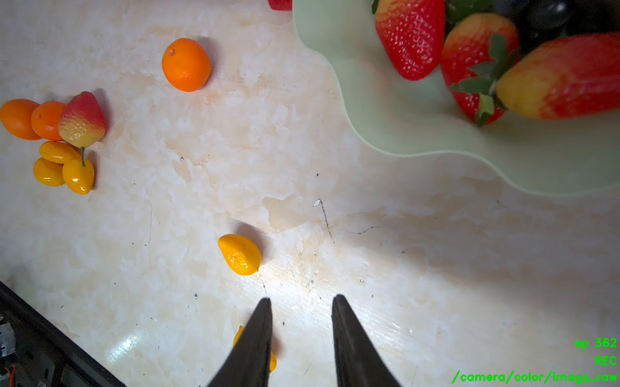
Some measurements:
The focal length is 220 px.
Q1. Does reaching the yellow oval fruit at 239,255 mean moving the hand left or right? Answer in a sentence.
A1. For alignment with the yellow oval fruit at 239,255, the direction of travel is left.

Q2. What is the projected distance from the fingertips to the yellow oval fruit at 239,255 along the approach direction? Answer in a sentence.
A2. Along the gripper's pointing direction, the yellow oval fruit at 239,255 lies ahead of the fingertips by 67 millimeters.

